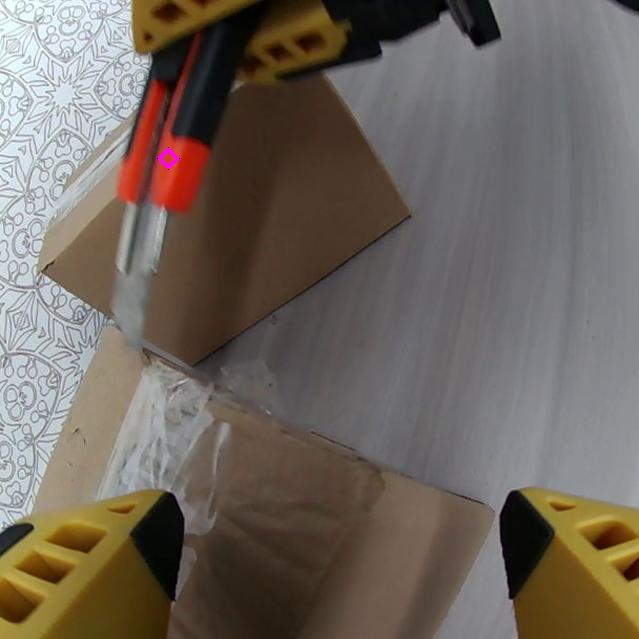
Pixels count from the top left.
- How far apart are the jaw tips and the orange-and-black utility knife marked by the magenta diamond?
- Approximately 10.2 centimetres.
